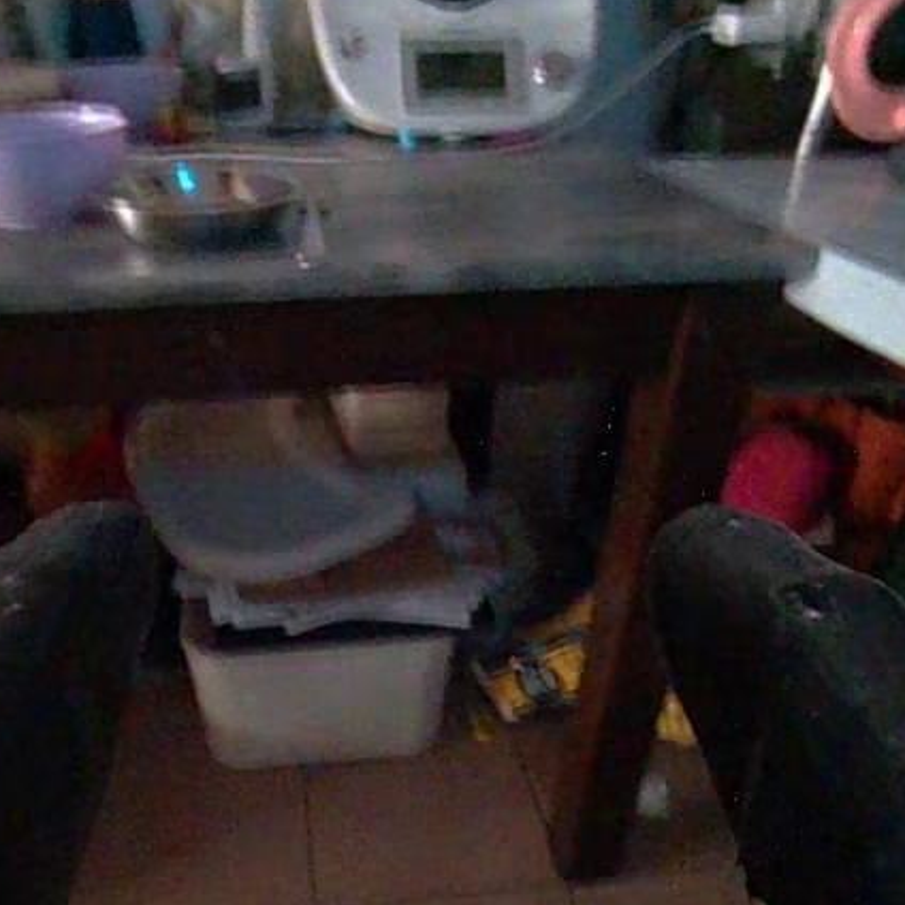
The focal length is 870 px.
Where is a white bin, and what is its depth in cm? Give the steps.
Position in the image: (338, 699)
Edges: (195, 681), (441, 710)
Apparent size = sqrt((441 - 195)^2 + (710 - 681)^2) = 248 px
True size ≈ 28.5 cm
Depth = focal length * true size / apparent size = 870 * 28.5 / 248 = 100.0 cm
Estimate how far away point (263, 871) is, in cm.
90.2
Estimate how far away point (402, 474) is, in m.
1.026
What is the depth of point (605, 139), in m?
0.939
